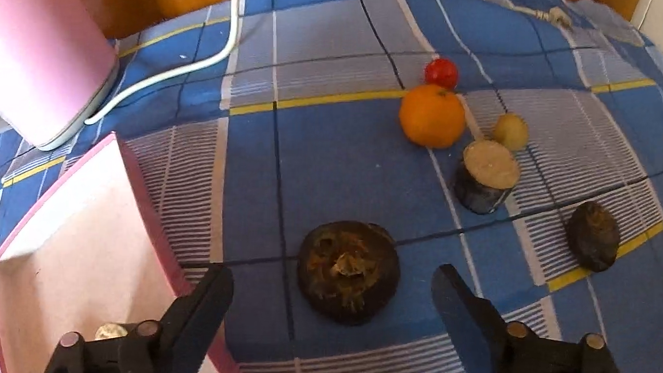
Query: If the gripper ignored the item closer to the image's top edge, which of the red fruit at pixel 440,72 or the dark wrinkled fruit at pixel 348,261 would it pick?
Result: the dark wrinkled fruit
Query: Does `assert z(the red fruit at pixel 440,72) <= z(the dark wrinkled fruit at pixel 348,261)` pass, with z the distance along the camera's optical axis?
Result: no
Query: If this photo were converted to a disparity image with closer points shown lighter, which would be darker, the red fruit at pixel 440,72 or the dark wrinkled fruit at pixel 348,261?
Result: the red fruit
